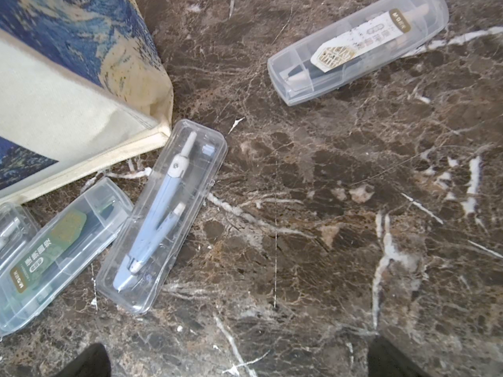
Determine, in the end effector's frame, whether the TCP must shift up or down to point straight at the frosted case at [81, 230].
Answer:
down
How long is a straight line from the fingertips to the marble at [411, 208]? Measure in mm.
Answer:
155 millimetres
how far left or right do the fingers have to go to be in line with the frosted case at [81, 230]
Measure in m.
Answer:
left by 0.122 metres
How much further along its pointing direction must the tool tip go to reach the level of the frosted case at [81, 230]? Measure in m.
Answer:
0.112 metres
